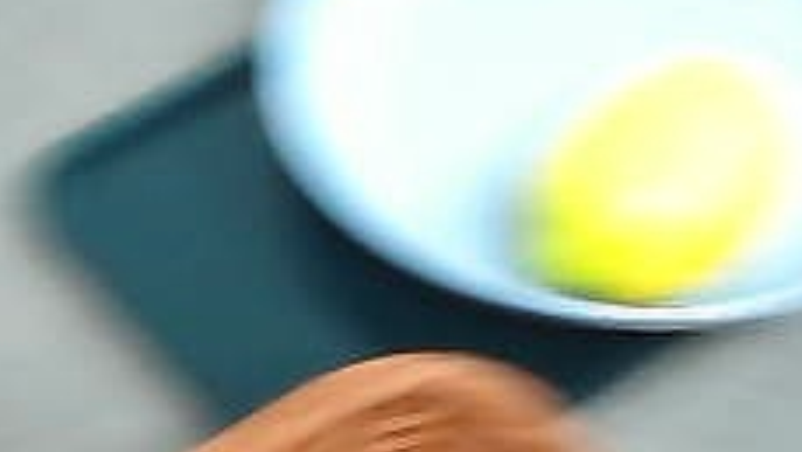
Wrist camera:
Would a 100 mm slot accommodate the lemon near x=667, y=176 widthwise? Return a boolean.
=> true
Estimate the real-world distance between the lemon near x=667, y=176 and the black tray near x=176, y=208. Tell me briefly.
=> Close to 145 mm.
